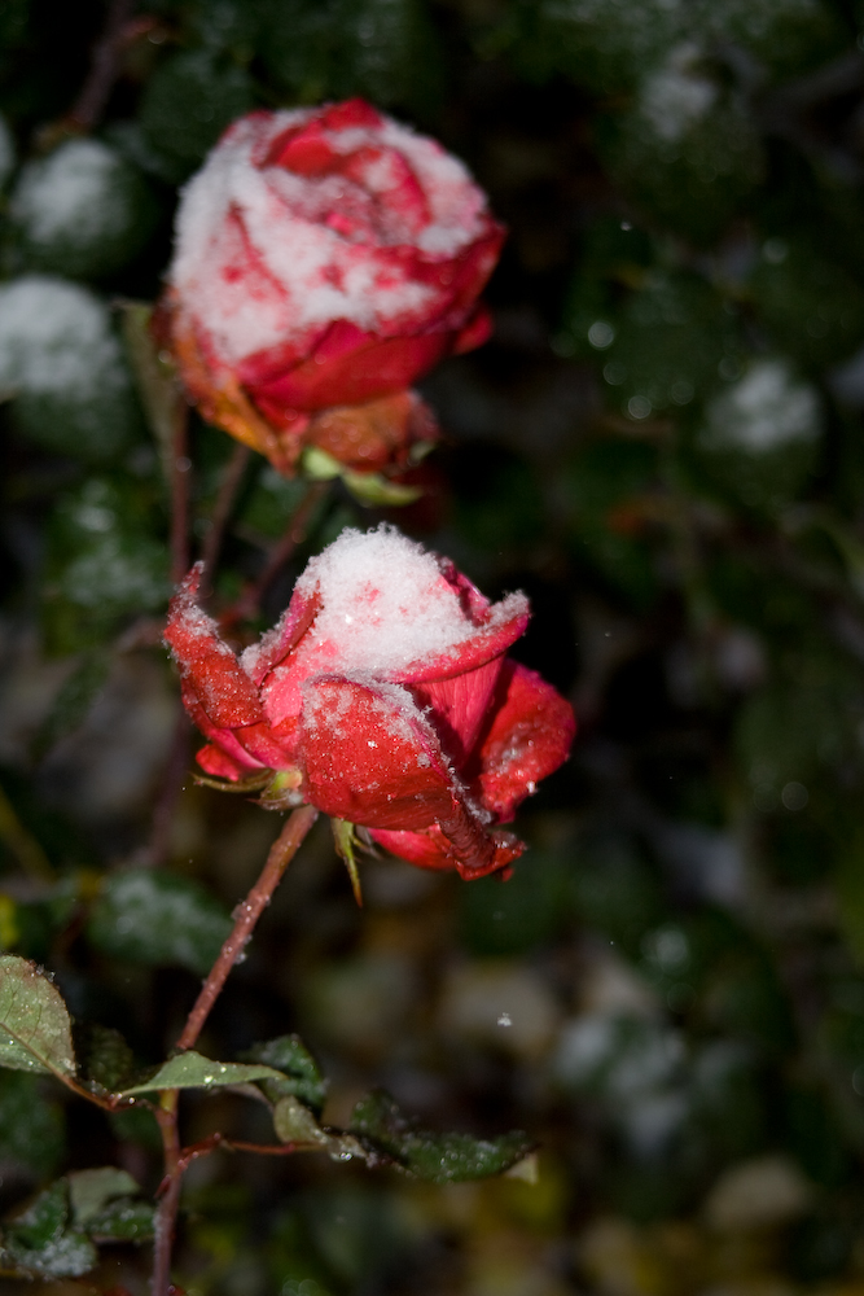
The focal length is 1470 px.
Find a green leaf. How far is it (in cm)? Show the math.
Location: (434, 1146)
Endpoints: (351, 1121), (514, 1164)
Size in pixels = √((514 − 351)² + (1164 − 1121)²) = 169 px
Actual size ≈ 2.9 cm
Depth = focal length × actual size ÷ size in pixels = 1470 × 2.9 ÷ 169 = 25.2 cm
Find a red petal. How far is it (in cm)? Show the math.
Location: (352, 370)
Endpoints: (251, 393), (451, 341)
Size in pixels = √((451 − 251)² + (393 − 341)²) = 207 px
Actual size ≈ 3.9 cm
Depth = focal length × actual size ÷ size in pixels = 1470 × 3.9 ÷ 207 = 27.7 cm
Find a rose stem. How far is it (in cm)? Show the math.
Location: (180, 493)
Endpoints: (178, 583), (180, 399)
Size in pixels = √((180 − 178)² + (583 − 399)²) = 184 px
Actual size ≈ 4.1 cm
Depth = focal length × actual size ÷ size in pixels = 1470 × 4.1 ÷ 184 = 32.8 cm
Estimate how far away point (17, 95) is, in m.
0.360
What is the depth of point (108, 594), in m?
0.359
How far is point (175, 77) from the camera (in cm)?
34.8
